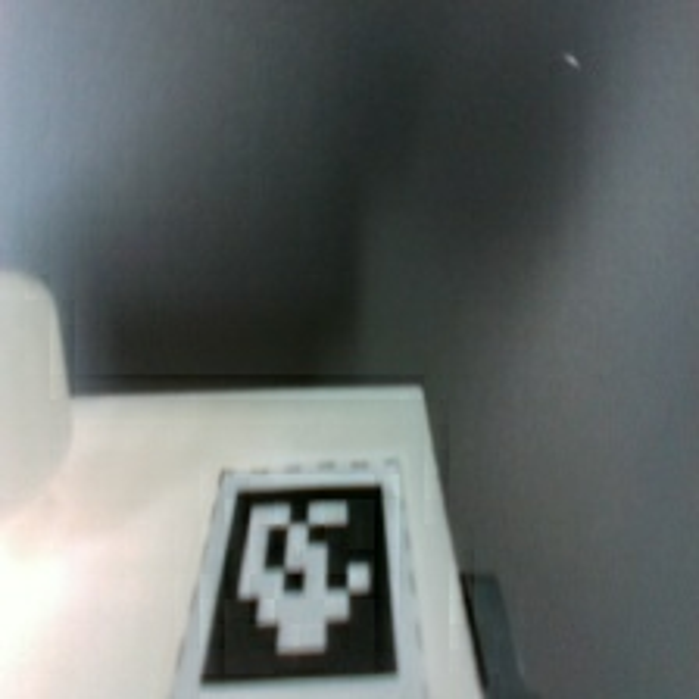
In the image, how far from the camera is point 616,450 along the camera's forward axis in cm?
12.2

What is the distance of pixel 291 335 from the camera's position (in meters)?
0.11

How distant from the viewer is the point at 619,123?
10.4 cm

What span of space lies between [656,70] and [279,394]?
0.294 feet

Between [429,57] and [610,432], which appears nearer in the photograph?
[429,57]

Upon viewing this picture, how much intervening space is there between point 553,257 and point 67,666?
10.2 centimetres

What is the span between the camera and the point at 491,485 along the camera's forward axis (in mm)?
125

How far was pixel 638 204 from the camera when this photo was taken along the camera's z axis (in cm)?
10.8

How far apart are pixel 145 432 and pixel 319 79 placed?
0.05 meters

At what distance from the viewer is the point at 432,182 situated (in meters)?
0.11

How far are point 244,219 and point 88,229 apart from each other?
34 mm

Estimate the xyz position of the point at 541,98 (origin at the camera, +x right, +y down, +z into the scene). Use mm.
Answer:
(39, -29, 102)

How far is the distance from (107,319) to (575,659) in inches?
5.19

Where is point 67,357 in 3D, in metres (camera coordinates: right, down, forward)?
(-0.067, 0.002, 0.115)

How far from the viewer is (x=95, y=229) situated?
107 mm

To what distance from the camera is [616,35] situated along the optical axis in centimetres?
10.0

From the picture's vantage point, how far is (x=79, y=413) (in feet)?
0.36

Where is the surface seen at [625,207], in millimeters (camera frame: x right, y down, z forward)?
(59, -17, 108)

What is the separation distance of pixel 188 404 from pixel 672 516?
122mm

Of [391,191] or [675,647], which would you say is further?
[675,647]
